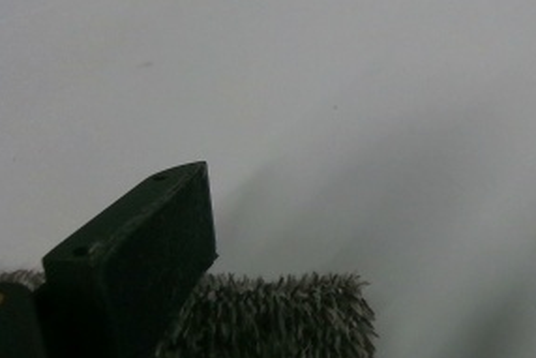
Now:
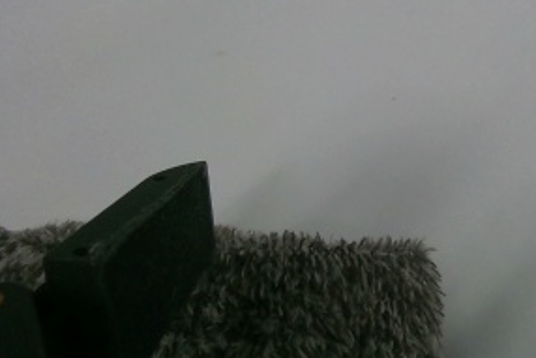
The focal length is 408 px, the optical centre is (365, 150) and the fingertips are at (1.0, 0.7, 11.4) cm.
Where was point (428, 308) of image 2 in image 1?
[355, 354]
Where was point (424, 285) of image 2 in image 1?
[353, 327]
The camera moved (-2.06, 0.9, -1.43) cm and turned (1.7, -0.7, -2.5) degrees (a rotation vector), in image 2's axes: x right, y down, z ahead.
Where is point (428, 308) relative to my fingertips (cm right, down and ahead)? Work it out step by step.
Match in image 1: (355, 354)
Lens distortion: small
Corrected for the turn = (355, 354) rotated by (-1.7, 0.7, 2.5) degrees = (351, 369)
Disparity in x = 351 - 428 = -77 px
Pixels from centre = 351 - 365 = -14 px
Depth = (focal length * move right - pixels from centre * move ahead) / disparity = (408 * (-2.06) - (-14) * (-1.43)) / (-77) = (-840.48 - 20.02) / (-77) = -860.5 / (-77) = 11.2 cm
Right of the camera = (x - centre x) * depth / focal length = (428 - 365) * 11.2 / 408 = 1.7 cm
Down from the camera = (y - centre y) * depth / focal length = (308 - 150) * 11.2 / 408 = 4.3 cm
From the fingertips = (right, down, depth) - fingertips = (1.7, 4.3, 11.2) - (1.0, 0.7, 11.4) = (0.7, 3.6, -0.2) cm
Between the fingers? no
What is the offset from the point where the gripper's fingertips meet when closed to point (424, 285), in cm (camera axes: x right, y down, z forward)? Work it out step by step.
Match in image 1: (353, 327)
Lens distortion: small
Corrected for the turn = (353, 327) rotated by (-1.7, 0.7, 2.5) degrees = (350, 341)
Disparity in x = 350 - 424 = -74 px
Pixels from centre = 350 - 365 = -15 px
Depth = (focal length * move right - pixels from centre * move ahead) / disparity = (408 * (-2.06) - (-15) * (-1.43)) / (-74) = (-840.48 - 21.45) / (-74) = -861.93 / (-74) = 11.6 cm
Right of the camera = (x - centre x) * depth / focal length = (424 - 365) * 11.6 / 408 = 1.7 cm
Down from the camera = (y - centre y) * depth / focal length = (285 - 150) * 11.6 / 408 = 3.8 cm
From the fingertips = (right, down, depth) - fingertips = (1.7, 3.8, 11.6) - (1.0, 0.7, 11.4) = (0.7, 3.1, 0.2) cm
Between the fingers? no
